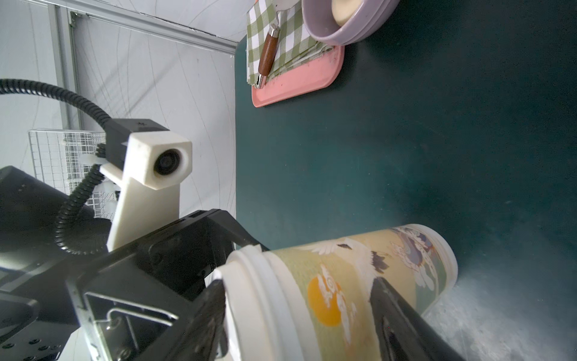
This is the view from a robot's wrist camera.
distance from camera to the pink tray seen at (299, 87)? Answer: 34.6cm
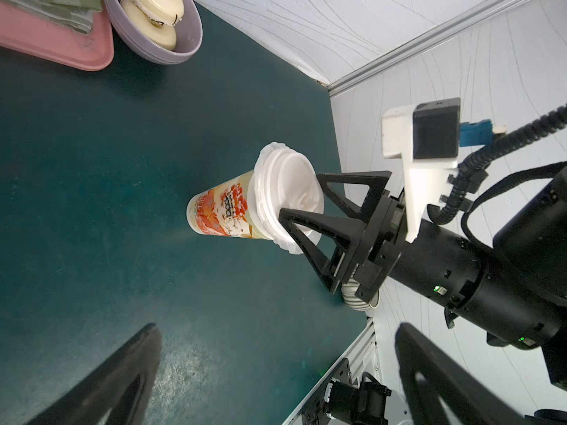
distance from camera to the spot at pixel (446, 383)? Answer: 7.0cm
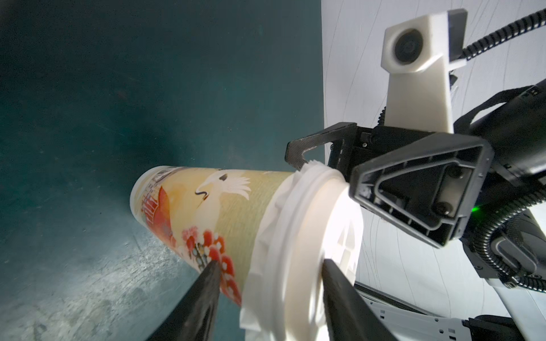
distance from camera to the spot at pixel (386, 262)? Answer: 65.7cm
